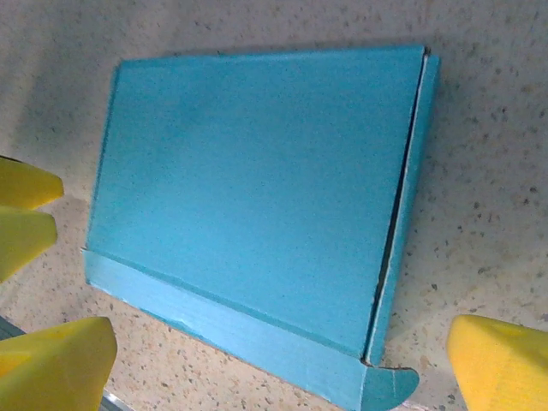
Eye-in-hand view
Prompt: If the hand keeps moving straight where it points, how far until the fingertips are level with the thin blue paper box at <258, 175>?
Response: I'd say 8.8 centimeters.

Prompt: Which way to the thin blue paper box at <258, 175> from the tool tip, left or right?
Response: For the thin blue paper box at <258, 175>, it's left.

